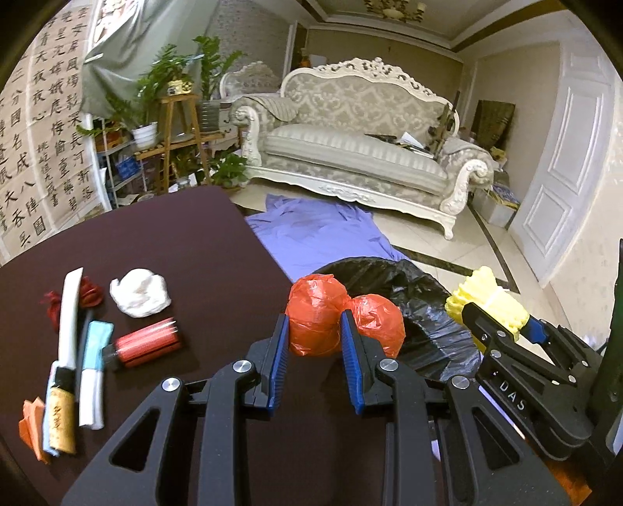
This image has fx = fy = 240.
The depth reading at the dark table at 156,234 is 24 centimetres.
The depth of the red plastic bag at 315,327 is 11 centimetres.
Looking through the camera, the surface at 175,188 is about 127 centimetres away.
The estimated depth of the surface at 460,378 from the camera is 7 centimetres.
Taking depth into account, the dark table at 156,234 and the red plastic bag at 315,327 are 24 centimetres apart.
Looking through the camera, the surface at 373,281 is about 38 centimetres away.
